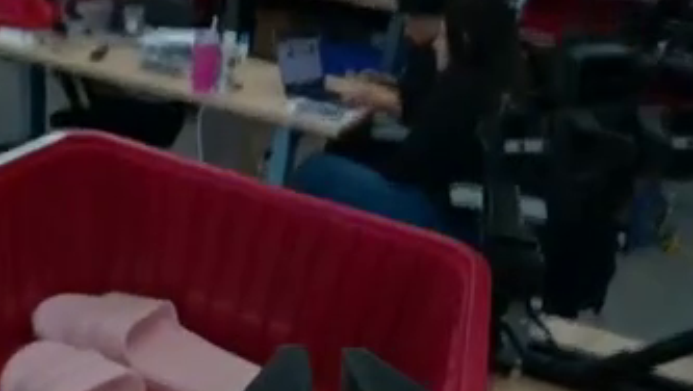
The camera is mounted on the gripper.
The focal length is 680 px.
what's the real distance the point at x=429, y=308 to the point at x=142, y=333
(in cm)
Around 28.4 cm, point to point.

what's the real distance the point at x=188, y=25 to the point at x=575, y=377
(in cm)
Around 245.4 cm, point to point.

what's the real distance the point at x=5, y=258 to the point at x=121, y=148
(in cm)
Around 16.1 cm, point to point.

